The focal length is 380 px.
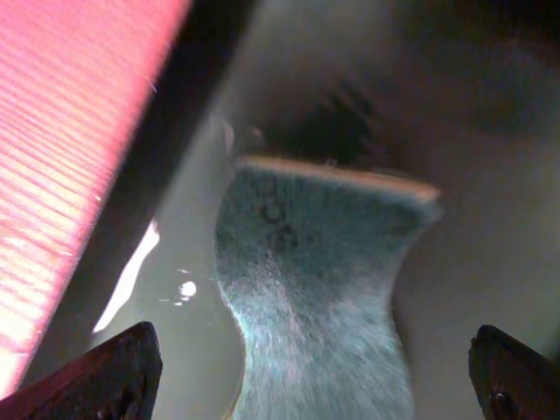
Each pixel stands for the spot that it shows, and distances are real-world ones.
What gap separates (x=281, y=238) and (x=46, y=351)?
0.381ft

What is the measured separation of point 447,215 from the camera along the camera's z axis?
0.482 feet

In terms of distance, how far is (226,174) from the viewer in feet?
0.50

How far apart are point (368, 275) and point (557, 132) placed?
0.09 m

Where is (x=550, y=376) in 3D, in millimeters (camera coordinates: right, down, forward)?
(48, 30, 63)

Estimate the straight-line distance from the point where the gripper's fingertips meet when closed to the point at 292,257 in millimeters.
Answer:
61

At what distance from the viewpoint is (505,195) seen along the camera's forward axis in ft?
0.47

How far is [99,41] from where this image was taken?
0.490 feet

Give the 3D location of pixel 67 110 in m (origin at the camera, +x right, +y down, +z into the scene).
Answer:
(-0.082, -0.039, 0.155)

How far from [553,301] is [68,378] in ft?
0.56

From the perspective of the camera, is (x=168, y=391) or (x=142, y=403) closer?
(x=142, y=403)

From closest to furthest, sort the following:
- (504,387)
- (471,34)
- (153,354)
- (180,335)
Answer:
(504,387) < (153,354) < (471,34) < (180,335)

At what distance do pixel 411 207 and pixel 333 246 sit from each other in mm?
35

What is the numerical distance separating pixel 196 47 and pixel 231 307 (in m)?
0.10

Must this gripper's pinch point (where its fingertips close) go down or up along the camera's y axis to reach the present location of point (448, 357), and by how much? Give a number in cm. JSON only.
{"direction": "down", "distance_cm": 3.0}

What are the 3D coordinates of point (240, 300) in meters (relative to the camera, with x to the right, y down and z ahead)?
(-0.016, 0.038, 0.160)

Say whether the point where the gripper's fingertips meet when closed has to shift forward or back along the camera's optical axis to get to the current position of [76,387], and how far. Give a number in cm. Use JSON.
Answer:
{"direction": "back", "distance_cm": 2.7}

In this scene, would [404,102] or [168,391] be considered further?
[168,391]

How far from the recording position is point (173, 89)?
149 millimetres

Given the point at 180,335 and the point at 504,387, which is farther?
the point at 180,335

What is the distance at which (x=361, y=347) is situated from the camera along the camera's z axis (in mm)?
159

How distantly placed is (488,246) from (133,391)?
135mm

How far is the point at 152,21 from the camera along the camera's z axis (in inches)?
5.76

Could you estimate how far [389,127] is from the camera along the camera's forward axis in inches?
5.65

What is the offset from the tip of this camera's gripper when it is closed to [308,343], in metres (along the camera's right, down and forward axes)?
(0.004, 0.023, 0.067)

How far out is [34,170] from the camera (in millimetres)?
161

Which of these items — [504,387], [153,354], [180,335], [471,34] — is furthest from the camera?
[180,335]
